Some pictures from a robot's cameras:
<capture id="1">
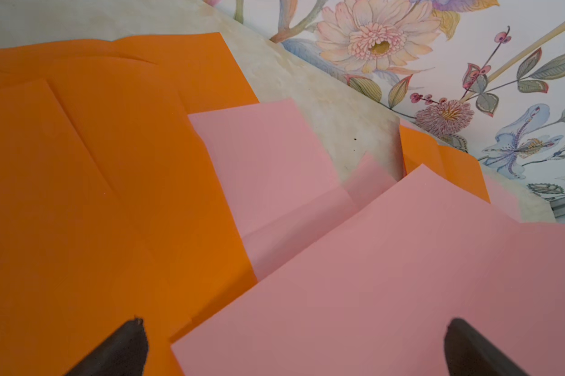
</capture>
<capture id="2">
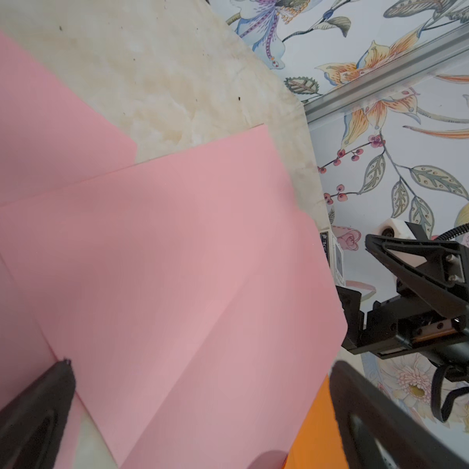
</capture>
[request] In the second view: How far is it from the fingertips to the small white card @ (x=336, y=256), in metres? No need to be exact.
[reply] around 0.35 metres
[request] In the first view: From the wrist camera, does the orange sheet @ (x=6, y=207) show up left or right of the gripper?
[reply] left
